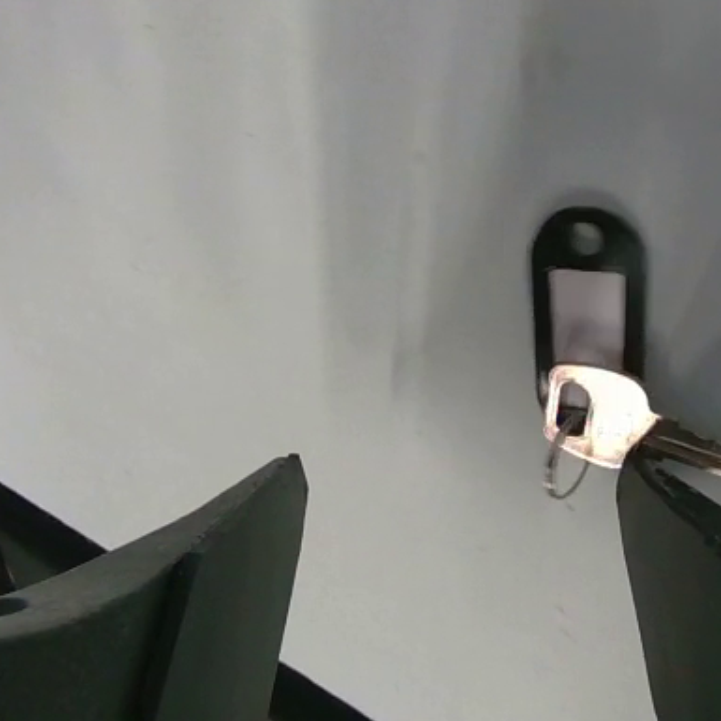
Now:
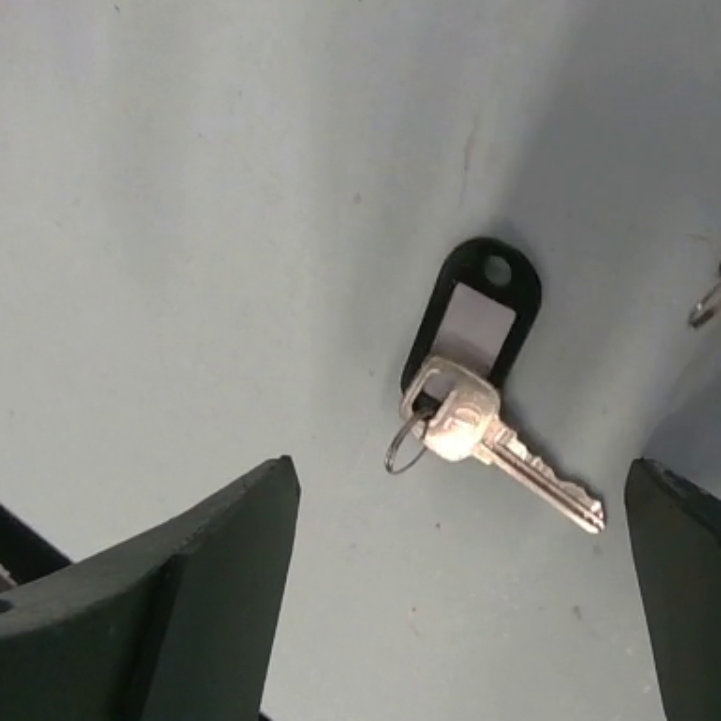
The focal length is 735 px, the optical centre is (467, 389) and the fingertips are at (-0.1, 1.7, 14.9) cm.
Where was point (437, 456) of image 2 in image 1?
[598, 467]
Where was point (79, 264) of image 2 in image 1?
[162, 304]
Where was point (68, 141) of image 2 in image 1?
[130, 177]
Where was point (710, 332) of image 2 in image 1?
out of view
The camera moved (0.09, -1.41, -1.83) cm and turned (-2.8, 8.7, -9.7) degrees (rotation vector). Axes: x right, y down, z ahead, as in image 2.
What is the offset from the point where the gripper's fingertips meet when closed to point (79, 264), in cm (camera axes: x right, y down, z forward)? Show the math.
Match in image 1: (162, 304)
Lens distortion: small
Corrected for the turn = (162, 304) rotated by (2.8, -8.7, 9.7) degrees = (42, 195)
Disparity in y = 195 - 264 = -69 px
Pixels from centre = 195 - 389 = -194 px
Depth = (focal length × move down - pixels from centre × move ahead) / disparity = (735 × (-1.41) - (-194) × (-1.83)) / (-69) = (-1036.35 - 355.02) / (-69) = -1391.37 / (-69) = 20.2 cm
Right of the camera = (x - centre x) × depth / focal length = (79 - 467) × 20.2 / 735 = -10.7 cm
Down from the camera = (y - centre y) × depth / focal length = (264 - 389) × 20.2 / 735 = -3.4 cm
Offset = (right, down, depth) - fingertips = (-10.7, -3.4, 20.2) - (-0.1, 1.7, 14.9) = (-10.6, -5.1, 5.3) cm
Between the fingers? no
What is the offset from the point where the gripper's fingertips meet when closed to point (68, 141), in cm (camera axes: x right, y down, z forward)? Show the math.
Match in image 1: (130, 177)
Lens distortion: small
Corrected for the turn = (130, 177) rotated by (2.8, -8.7, 9.7) degrees = (26, 48)
Disparity in y = 48 - 141 = -93 px
Pixels from centre = 48 - 389 = -341 px
Depth = (focal length × move down - pixels from centre × move ahead) / disparity = (735 × (-1.41) - (-341) × (-1.83)) / (-93) = (-1036.35 - 624.03) / (-93) = -1660.38 / (-93) = 17.9 cm
Right of the camera ≈ -9.9 cm
Down from the camera ≈ -6.1 cm
Offset = (right, down, depth) - fingertips = (-9.9, -6.1, 17.9) - (-0.1, 1.7, 14.9) = (-9.8, -7.8, 3.0) cm
Between the fingers? no
